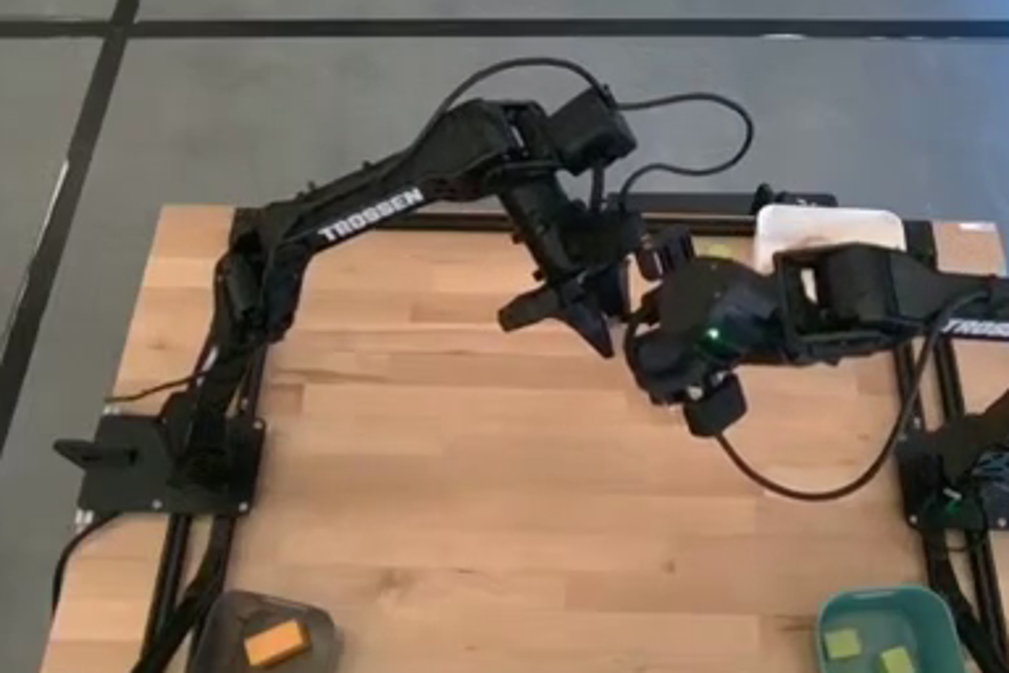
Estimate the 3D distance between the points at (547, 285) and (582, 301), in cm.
3.8
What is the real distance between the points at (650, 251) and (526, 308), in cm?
11.7
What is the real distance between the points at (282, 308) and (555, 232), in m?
0.248
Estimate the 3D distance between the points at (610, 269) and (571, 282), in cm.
6.2
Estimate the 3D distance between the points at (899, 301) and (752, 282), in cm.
10.5
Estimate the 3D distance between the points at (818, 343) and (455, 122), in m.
0.342
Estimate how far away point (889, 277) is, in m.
0.593
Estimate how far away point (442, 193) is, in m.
0.706
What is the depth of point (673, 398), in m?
0.679
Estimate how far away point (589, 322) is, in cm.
78.6
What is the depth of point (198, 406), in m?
0.872
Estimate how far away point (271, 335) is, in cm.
75.8
